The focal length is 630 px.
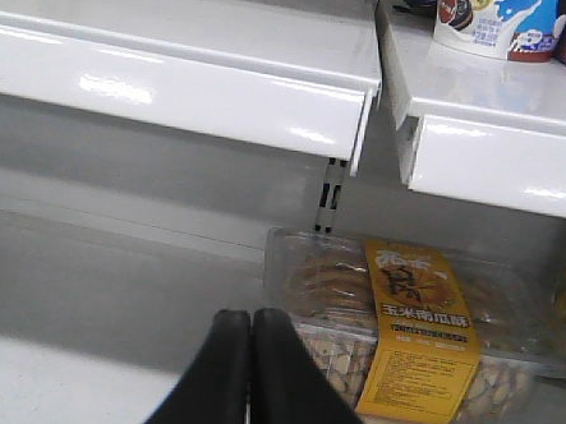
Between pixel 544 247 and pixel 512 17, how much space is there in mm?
374

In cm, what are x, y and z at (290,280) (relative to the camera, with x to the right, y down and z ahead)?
(0.6, 5.6, 52.0)

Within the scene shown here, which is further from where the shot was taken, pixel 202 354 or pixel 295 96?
pixel 295 96

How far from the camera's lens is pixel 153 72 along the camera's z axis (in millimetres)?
261

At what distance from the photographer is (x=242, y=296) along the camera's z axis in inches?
25.21

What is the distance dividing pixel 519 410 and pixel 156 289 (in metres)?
0.342

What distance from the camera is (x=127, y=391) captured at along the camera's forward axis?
49.6cm

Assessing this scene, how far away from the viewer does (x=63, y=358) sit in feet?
1.701

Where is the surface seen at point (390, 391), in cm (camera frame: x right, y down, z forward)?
(8.0, 13.5, 48.6)

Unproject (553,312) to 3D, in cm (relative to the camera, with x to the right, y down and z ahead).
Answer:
(22.2, 8.2, 53.9)

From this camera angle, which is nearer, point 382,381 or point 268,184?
point 382,381

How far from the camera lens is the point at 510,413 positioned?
519mm

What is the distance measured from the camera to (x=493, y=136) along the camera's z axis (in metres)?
0.234

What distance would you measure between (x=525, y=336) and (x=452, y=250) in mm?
182

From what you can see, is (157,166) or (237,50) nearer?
(237,50)

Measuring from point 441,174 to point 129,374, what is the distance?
1.188 ft

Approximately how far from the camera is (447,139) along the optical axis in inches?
9.24

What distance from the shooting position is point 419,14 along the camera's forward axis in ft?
1.555

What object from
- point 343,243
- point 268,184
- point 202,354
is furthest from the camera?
point 268,184

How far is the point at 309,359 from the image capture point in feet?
0.323

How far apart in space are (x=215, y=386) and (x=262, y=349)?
0.044 ft

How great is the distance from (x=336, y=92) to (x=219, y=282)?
1.396ft

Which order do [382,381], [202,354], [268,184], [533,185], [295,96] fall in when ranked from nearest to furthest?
[202,354] < [533,185] < [295,96] < [382,381] < [268,184]
